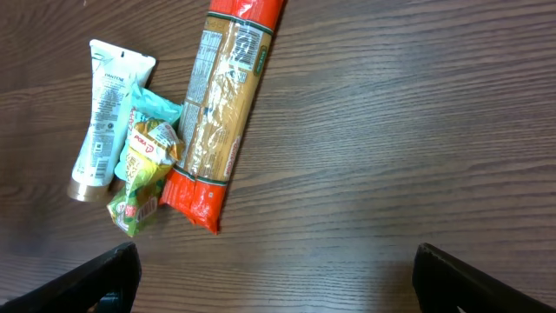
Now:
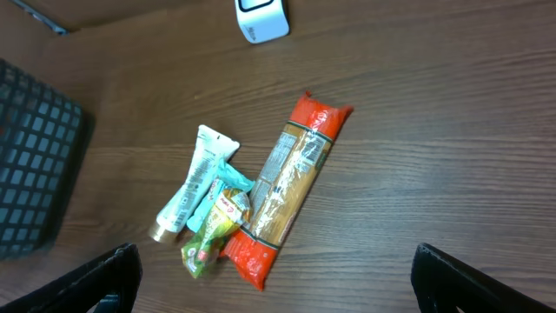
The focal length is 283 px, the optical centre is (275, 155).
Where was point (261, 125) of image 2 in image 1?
[178, 27]
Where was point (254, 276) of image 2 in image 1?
[203, 220]
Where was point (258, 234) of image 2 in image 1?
[196, 171]
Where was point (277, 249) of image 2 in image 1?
[225, 184]
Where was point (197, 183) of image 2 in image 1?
[110, 121]
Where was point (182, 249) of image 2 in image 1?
[109, 206]
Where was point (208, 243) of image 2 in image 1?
[131, 195]
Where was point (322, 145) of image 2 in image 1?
[259, 40]
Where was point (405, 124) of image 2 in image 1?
out of view
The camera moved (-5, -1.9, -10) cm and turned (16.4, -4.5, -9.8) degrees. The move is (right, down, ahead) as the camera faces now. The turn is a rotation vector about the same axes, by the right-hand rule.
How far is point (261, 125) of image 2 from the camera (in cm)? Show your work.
Same point in image 1: (178, 27)
Lens distortion: small
Corrected for the turn = (178, 27) rotated by (-16.4, 4.5, 9.8) degrees = (223, 106)
Shift in x = 223 - 261 = -38 px
Pixels from centre = 223 - 275 = -52 px
Depth = (focal length * move right - pixels from centre * move ahead) / shift = (283 * (-5) - (-52) * (-10)) / (-38) = (-1415 - 520) / (-38) = -1935 / (-38) = 50.9 cm
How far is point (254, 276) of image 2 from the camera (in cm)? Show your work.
Same point in image 1: (203, 220)
Lens distortion: small
Corrected for the turn = (203, 220) rotated by (-16.4, 4.5, 9.8) degrees = (202, 298)
Shift in x = 202 - 254 = -52 px
Pixels from centre = 202 - 275 = -73 px
Depth = (focal length * move right - pixels from centre * move ahead) / shift = (283 * (-5) - (-73) * (-10)) / (-52) = (-1415 - 730) / (-52) = -2145 / (-52) = 41.2 cm
